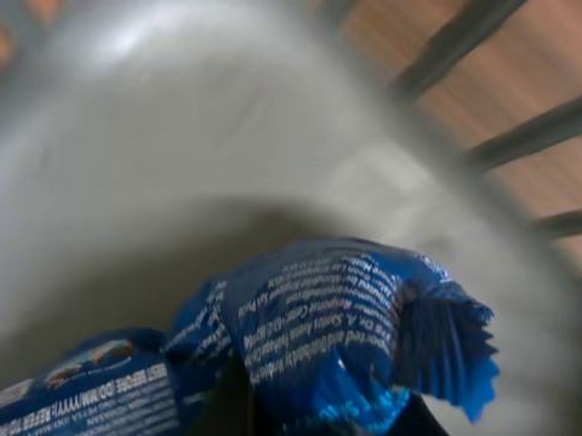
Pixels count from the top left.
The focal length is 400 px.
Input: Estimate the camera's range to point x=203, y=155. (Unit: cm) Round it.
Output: 14 centimetres
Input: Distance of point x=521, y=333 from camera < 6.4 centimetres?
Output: nope
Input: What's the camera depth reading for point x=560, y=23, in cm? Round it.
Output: 19 centimetres
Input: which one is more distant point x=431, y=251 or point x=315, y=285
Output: point x=431, y=251
